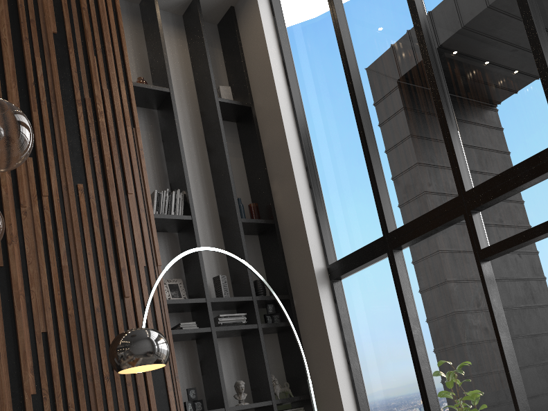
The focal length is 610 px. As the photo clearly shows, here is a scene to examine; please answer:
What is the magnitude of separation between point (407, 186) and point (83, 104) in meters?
2.89

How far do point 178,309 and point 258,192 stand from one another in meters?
1.70

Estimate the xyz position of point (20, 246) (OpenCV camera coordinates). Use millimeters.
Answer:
(-1937, 317, 4705)

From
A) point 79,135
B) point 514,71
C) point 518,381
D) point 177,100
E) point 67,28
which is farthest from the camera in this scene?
point 177,100

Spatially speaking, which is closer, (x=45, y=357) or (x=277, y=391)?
(x=45, y=357)

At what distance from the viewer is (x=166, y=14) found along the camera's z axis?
283 inches

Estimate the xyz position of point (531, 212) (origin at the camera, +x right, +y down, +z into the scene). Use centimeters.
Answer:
(183, 5, 430)

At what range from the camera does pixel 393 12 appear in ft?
18.4

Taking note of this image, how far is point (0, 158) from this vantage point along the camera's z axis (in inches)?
78.4

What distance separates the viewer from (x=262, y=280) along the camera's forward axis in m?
4.55

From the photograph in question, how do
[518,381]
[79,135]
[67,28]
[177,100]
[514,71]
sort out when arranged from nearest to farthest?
[518,381] < [514,71] < [79,135] < [67,28] < [177,100]

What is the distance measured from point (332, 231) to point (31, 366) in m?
3.07

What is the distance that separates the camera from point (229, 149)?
6902 millimetres

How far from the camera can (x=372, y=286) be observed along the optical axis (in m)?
5.56

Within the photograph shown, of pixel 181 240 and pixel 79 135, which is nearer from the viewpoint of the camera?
pixel 79 135

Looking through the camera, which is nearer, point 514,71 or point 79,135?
point 514,71

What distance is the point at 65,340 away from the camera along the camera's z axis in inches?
179

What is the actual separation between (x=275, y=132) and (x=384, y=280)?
2033 mm

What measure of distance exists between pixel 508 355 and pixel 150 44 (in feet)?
15.6

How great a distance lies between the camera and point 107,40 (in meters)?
5.94

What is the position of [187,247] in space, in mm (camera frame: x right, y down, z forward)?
(-837, 411, 5907)

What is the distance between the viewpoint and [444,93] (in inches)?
197

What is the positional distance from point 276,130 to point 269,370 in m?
2.49
